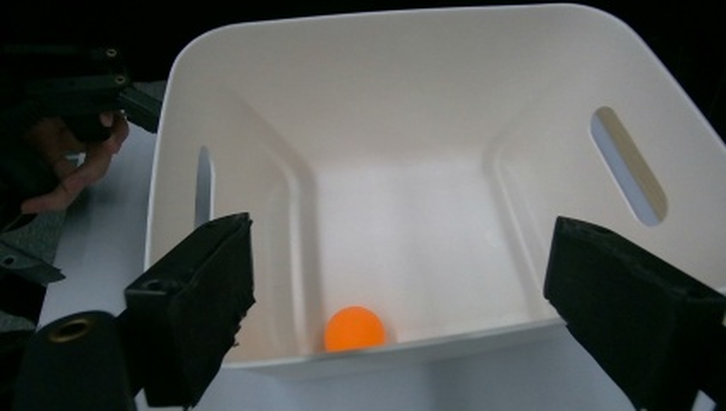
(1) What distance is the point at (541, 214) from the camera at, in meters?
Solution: 0.306
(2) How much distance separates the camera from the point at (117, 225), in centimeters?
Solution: 30.7
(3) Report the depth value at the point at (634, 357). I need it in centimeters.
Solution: 7.1
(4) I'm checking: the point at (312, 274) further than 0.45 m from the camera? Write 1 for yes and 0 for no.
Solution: 0
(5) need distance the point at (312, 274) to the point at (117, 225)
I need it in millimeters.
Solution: 170
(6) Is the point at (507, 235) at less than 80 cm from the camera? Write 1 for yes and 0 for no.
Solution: 1
